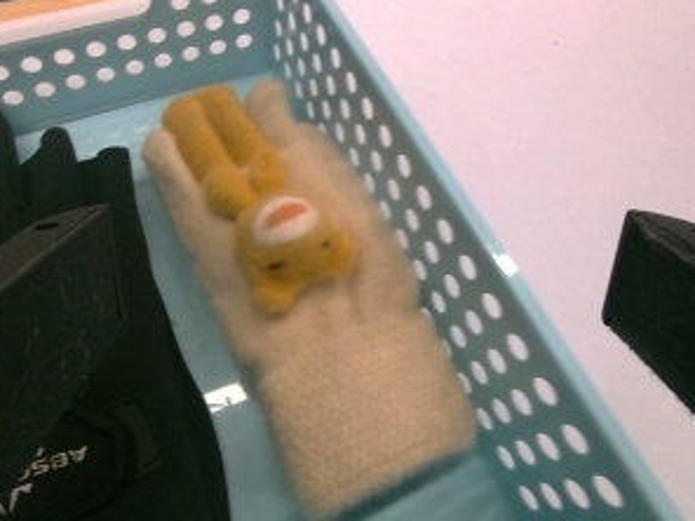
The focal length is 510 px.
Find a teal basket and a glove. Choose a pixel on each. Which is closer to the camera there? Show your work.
Teal basket: at (238, 22), depth ~ 26.9 cm
Glove: at (346, 362), depth ~ 17.4 cm
Comparison: 17.4 < 26.9
Closer: glove
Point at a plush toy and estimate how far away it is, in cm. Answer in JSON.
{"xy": [294, 249], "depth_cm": 17.4}
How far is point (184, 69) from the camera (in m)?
0.276
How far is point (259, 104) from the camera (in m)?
0.245
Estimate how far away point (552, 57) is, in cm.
33.2
